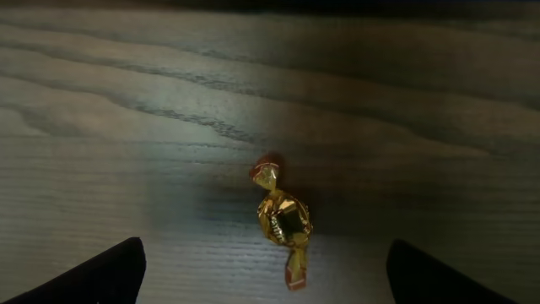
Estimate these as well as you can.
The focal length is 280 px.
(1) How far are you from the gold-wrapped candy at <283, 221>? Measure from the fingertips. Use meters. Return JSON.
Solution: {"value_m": 0.019}
